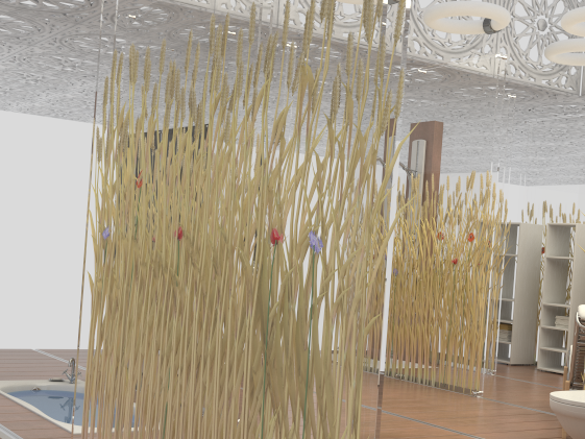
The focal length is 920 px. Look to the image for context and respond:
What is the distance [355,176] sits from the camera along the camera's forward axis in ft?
7.51

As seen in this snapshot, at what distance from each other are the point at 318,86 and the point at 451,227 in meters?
5.04

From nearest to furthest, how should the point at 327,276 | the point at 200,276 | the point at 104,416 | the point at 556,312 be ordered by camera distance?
the point at 327,276 → the point at 200,276 → the point at 104,416 → the point at 556,312

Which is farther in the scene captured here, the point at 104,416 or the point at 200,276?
the point at 104,416

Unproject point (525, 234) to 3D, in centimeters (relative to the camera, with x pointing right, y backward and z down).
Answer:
(239, -960, 15)

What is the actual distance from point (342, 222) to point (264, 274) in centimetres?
38

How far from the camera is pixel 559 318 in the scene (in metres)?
9.13

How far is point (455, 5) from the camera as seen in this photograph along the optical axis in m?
7.54

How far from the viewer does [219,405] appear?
2.74 m

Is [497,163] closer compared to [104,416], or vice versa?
[104,416]

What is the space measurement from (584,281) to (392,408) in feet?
12.1

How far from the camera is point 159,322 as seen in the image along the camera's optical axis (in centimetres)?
311

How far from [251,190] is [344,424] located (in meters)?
0.77

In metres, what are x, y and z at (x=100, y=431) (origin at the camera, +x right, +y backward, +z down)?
(-0.72, -3.45, 0.80)

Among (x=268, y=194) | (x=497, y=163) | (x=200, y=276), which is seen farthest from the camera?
(x=497, y=163)

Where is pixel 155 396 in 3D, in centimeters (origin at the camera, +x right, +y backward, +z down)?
(-46, -309, 60)

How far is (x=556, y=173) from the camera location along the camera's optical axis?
9.69 metres

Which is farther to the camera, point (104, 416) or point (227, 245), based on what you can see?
point (104, 416)

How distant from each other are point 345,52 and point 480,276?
16.1 ft

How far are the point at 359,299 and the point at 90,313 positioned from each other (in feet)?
5.55

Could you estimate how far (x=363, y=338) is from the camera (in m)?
2.23

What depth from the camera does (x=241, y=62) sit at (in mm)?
2792

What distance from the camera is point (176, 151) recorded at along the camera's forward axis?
3103 millimetres
